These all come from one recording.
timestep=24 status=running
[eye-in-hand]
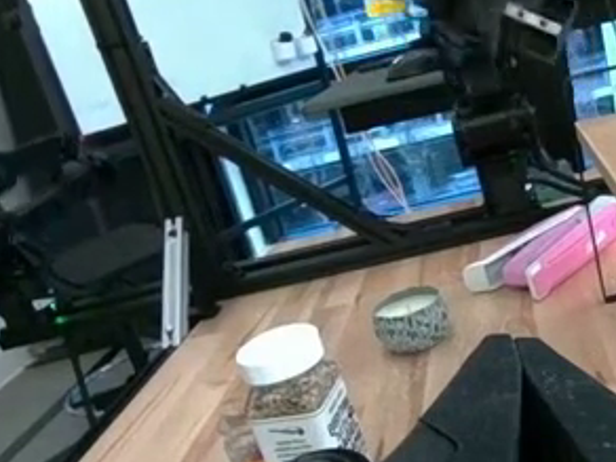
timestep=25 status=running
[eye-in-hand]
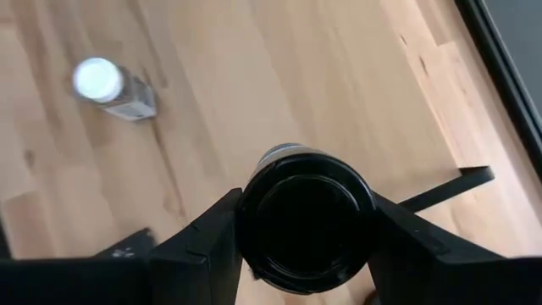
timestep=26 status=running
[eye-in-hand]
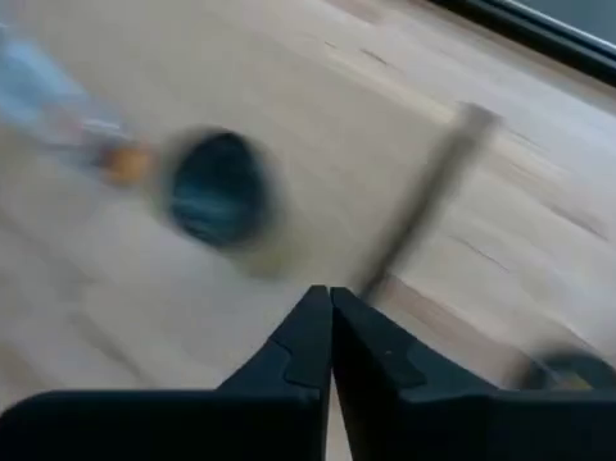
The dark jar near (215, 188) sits 27 cm from the camera.
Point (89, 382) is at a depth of 39 cm.
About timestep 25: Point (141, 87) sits 34 cm from the camera.
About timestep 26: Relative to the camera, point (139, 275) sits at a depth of 41 cm.
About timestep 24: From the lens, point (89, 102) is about 259 cm away.
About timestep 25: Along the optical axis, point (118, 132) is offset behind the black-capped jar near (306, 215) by 30 cm.
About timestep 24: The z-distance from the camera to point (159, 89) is 79 cm.
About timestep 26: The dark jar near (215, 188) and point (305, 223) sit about 15 cm from each other.
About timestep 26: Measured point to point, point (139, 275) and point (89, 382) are 11 cm apart.
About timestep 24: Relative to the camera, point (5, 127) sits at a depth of 290 cm.
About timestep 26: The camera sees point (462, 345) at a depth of 37 cm.
